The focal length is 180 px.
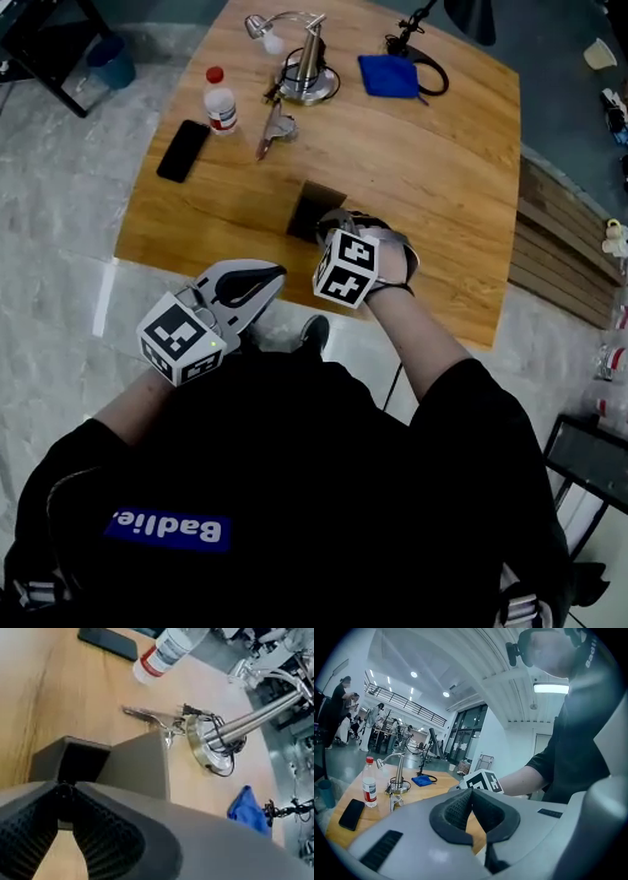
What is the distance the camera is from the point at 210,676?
0.667 metres

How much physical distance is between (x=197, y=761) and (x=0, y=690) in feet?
1.383

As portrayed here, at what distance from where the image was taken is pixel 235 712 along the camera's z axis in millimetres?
686

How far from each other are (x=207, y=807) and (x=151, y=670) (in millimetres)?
313

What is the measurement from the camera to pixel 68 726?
26.1 cm

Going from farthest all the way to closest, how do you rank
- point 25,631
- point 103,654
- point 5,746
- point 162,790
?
1. point 103,654
2. point 25,631
3. point 5,746
4. point 162,790

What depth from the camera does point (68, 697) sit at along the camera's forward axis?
273 millimetres

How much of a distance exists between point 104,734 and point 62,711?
0.271 ft

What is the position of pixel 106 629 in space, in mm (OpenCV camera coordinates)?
(-104, -302, 381)

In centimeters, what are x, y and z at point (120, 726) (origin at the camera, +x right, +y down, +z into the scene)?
(-6.2, -4.7, 33.2)

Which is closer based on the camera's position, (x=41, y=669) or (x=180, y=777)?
(x=41, y=669)

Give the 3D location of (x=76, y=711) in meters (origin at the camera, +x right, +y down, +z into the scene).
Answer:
(-0.128, -0.067, 0.279)

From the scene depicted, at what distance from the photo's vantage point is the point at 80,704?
0.939ft

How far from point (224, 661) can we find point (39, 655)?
10.151ft

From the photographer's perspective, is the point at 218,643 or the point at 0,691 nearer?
the point at 0,691

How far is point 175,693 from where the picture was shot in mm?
482

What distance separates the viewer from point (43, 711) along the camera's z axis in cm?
23.8

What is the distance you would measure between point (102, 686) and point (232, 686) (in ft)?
1.112

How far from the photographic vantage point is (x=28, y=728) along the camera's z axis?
0.217 meters

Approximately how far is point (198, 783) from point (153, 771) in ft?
1.004

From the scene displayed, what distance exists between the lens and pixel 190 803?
0.409 meters

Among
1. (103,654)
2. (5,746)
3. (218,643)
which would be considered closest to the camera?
(5,746)

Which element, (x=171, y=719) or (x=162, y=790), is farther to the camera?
(x=171, y=719)
